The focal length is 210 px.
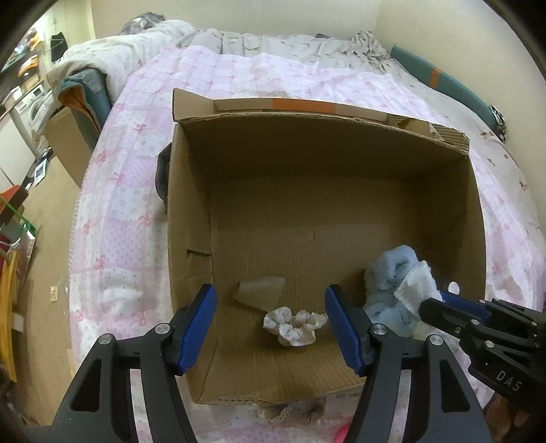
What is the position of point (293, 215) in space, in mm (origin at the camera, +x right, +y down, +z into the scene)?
(24, -16, 217)

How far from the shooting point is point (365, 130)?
0.132 meters

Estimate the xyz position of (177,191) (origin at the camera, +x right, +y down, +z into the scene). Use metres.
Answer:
(-0.055, -0.024, 0.115)

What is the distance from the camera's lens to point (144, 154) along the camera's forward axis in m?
0.291

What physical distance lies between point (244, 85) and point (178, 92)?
465mm

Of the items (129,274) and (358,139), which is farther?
(129,274)

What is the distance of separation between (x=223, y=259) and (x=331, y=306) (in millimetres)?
129

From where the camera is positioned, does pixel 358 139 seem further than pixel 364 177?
No

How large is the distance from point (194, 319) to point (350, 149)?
0.171 metres

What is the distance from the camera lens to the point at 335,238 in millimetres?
218

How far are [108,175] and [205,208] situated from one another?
0.690 ft

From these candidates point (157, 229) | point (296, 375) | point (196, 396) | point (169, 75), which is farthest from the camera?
point (169, 75)

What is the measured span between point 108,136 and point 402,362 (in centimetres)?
46.8

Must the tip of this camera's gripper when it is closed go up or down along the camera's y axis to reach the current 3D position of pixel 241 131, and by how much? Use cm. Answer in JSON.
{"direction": "up", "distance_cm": 10.4}

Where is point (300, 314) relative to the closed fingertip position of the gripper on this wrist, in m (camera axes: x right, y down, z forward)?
(0.027, 0.038, 0.044)

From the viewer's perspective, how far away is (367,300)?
194 mm

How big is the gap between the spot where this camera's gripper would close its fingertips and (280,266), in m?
0.078

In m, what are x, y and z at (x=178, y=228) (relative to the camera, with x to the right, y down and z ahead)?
(-0.054, -0.002, 0.116)

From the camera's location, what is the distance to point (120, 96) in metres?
0.292

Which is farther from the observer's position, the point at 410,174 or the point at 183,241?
the point at 410,174

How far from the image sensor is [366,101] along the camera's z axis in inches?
18.22

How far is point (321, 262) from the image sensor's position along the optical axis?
0.695 ft

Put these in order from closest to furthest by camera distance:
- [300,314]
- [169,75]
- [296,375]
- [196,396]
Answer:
1. [196,396]
2. [296,375]
3. [300,314]
4. [169,75]

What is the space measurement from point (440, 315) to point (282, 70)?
2.227ft

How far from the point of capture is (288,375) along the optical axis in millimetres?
130

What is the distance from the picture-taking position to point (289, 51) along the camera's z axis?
0.672 m

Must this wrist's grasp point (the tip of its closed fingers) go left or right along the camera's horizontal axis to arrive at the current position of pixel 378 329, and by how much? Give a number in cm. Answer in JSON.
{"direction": "right", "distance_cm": 4.5}
